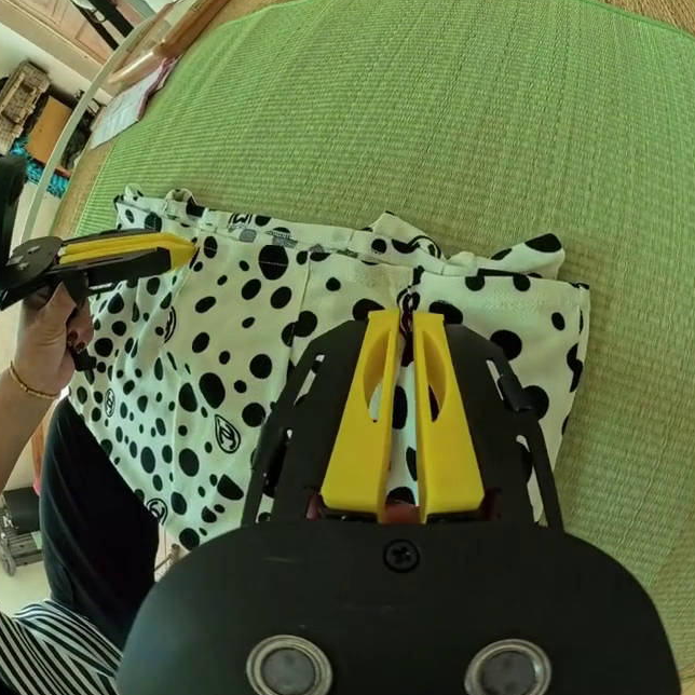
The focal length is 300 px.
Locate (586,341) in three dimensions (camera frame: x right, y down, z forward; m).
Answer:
(0.130, -0.001, 0.132)

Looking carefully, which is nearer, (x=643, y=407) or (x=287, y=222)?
(x=643, y=407)

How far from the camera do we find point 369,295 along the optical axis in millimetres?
183

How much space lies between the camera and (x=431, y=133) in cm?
18.4

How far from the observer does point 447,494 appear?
0.061 metres

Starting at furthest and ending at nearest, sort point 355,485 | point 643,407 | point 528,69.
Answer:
point 528,69, point 643,407, point 355,485

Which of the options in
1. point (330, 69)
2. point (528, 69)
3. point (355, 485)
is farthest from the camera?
point (330, 69)

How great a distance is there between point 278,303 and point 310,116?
18.1 centimetres

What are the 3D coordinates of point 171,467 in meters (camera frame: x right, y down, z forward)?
(-0.168, 0.112, 0.252)

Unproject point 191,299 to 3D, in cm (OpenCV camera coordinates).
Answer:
(-13.4, -3.8, 24.2)

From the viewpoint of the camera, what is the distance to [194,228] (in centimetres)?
24.7

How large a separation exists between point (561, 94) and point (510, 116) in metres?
0.053

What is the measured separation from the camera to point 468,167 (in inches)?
6.79

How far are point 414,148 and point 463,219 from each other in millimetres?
71

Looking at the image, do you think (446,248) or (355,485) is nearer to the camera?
(355,485)

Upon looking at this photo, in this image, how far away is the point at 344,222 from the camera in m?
0.209

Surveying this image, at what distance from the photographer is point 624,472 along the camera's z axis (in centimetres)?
12.2

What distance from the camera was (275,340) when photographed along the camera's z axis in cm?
20.8

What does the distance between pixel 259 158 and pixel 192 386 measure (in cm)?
21.3

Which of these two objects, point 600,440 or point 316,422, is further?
point 600,440

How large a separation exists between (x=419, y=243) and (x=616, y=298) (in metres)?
0.128

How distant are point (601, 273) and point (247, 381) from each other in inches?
9.70

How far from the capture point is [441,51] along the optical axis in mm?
180
